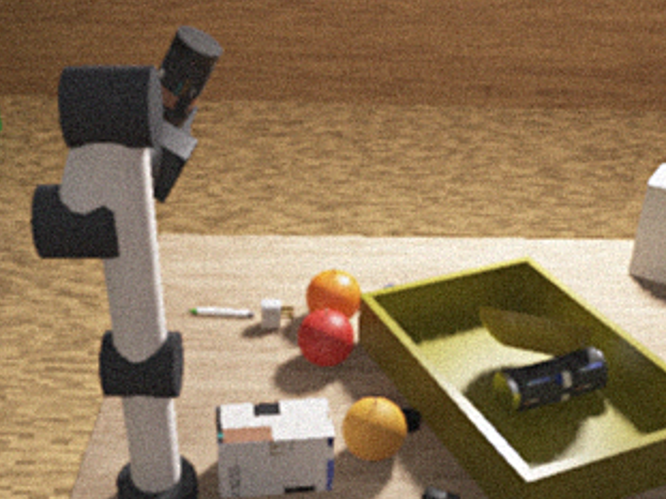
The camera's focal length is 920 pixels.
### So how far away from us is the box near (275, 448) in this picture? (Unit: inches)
About 37.2 inches from the camera.

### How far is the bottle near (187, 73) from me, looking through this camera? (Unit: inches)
Approximately 40.4 inches.

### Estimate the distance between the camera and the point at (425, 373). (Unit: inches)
I'd estimate 42.0 inches.

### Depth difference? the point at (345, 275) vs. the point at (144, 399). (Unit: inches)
The gap is 15.2 inches.

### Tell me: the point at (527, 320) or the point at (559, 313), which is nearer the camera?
The point at (527, 320), I think.

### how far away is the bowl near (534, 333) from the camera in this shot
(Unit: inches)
Maybe 42.4 inches.

